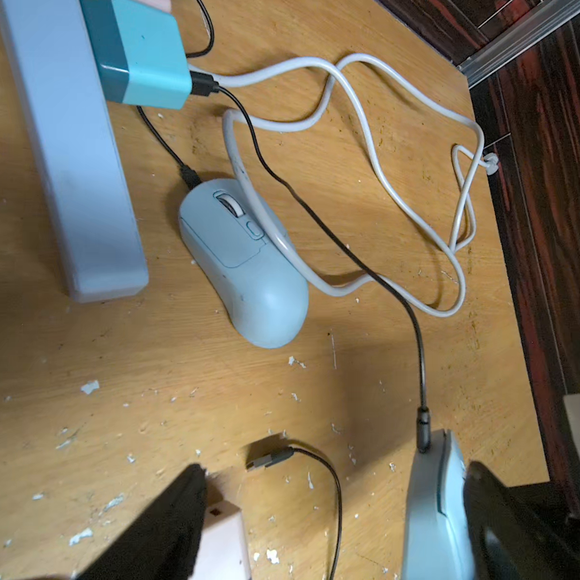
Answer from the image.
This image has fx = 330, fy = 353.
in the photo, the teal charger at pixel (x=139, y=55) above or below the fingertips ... above
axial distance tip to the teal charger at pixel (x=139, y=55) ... 14.3 cm
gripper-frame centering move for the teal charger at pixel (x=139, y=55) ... left 9.9 cm; up 11.5 cm
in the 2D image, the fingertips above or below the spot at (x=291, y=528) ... above
